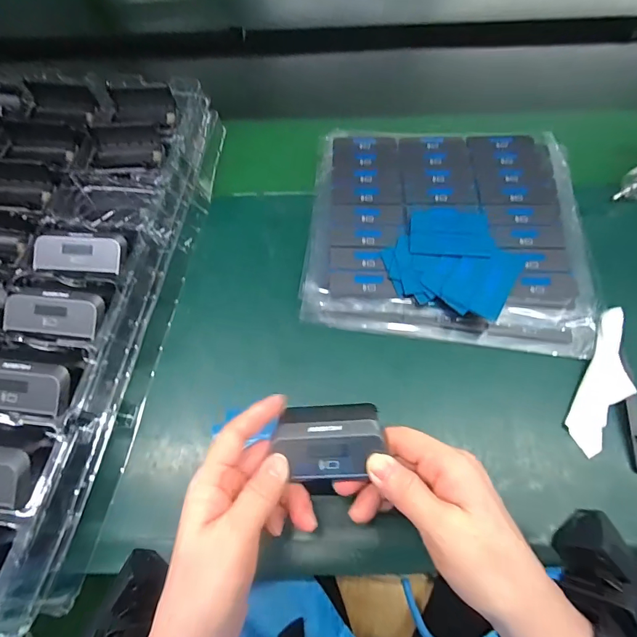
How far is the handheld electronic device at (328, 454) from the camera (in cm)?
24.8
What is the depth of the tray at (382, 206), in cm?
39.2
